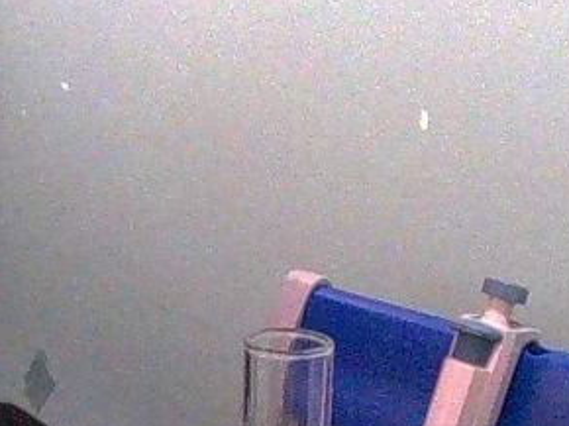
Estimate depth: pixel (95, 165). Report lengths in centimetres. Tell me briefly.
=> Pixel (95, 165) is at a depth of 75.3 centimetres.
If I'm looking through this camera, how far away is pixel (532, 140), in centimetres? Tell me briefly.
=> Pixel (532, 140) appears at a camera distance of 43.9 centimetres.
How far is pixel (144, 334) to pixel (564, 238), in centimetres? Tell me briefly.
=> In the real scene, pixel (144, 334) and pixel (564, 238) are separated by 40.8 centimetres, point to point.
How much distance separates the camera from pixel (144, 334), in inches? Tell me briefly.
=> From where the picture was taken, pixel (144, 334) is about 27.8 inches away.
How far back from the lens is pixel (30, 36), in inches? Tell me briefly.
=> Relative to the camera, pixel (30, 36) sits at a depth of 32.7 inches.
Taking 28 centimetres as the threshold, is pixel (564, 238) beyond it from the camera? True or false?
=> true
